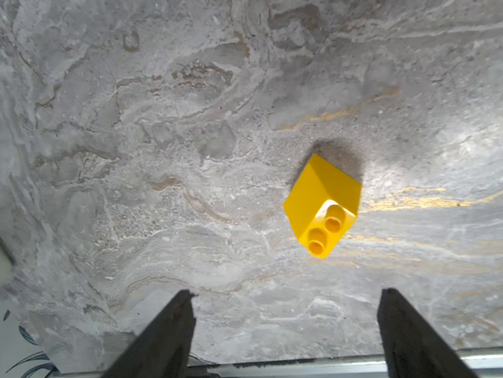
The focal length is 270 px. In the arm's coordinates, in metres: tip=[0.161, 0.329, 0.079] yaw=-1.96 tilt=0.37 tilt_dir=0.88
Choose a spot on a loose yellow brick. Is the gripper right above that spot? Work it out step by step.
Loose yellow brick: pixel (323, 205)
Going straight down, the gripper lands at: (320, 234)
Offset right in the picture: about 0.000 m
Offset up in the picture: about 0.015 m
Picture right, in the arm's axes = (cos(yaw), sin(yaw)) = (cos(-1.96), sin(-1.96)) = (-0.379, -0.925)
Picture up, in the arm's axes = (-sin(yaw), cos(yaw)) = (0.925, -0.379)
Move = offset right * picture right + offset up * picture up = 0.000 * (-0.379, -0.925) + 0.015 * (0.925, -0.379) = (0.014, -0.006) m
New position = tip + move = (0.161, 0.329) + (0.014, -0.006) = (0.175, 0.323) m
Distance to move = sqrt(0.014^2 + (-0.006)^2) = 0.015 m
Lined up (within 0.02 m)? 0.015 < 0.02, so yes
